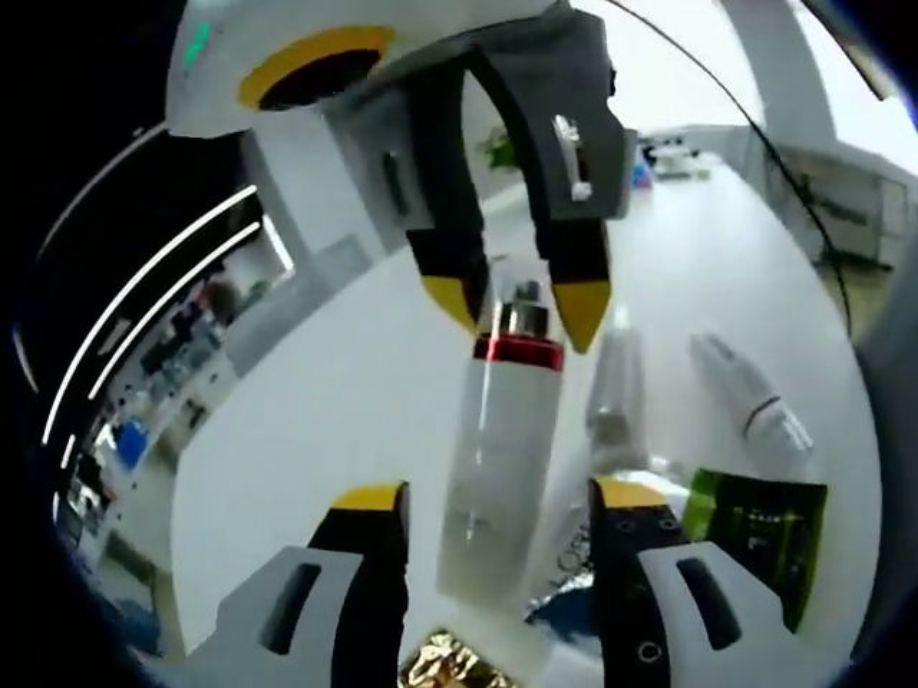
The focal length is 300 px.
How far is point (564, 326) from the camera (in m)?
0.12
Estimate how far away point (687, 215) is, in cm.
42.3
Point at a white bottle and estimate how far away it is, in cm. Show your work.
Position in the image: (511, 394)
Opposite edges: (460, 431), (550, 446)
Apparent size = √((550 - 460)² + (446 - 431)²) = 91 px
True size ≈ 3.7 cm
Distance = focal length · true size / apparent size = 300 · 3.7 / 91 = 12.2 cm
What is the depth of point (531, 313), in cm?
12.5
